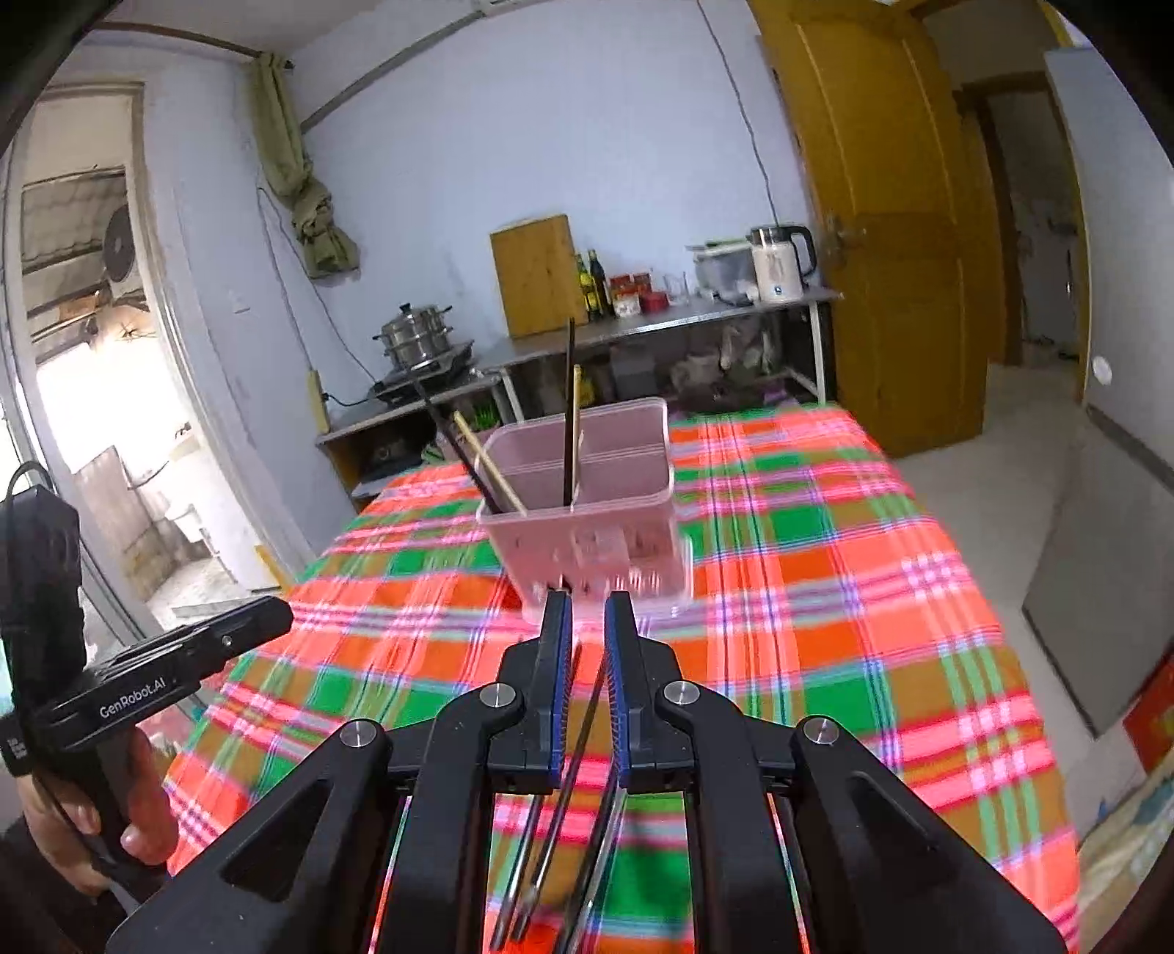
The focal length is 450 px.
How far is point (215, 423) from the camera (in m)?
1.061
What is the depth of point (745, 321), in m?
1.503
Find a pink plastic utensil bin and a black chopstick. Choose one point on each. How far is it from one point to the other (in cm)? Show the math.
Pink plastic utensil bin: at (617, 538), depth ≈ 31.7 cm
Black chopstick: at (446, 428), depth ≈ 33.5 cm
Offset in the image plane ≈ 15.3 cm
Depth offset = 33.5 − 31.7 = 1.8 cm
Straight-line distance = √(offset in the image plane² + depth offset²) = √(15.3² + 1.8²) = 15.4 cm
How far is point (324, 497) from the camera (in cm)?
145.8
